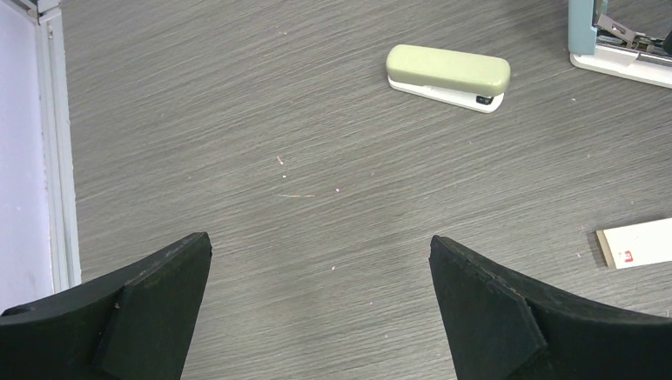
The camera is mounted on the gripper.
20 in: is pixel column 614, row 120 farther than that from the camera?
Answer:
nope
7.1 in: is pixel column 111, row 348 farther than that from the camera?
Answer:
nope
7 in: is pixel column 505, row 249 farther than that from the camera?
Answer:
yep
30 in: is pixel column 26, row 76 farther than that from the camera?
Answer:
nope
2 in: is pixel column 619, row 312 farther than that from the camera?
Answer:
yep
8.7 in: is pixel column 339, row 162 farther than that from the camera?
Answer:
yep
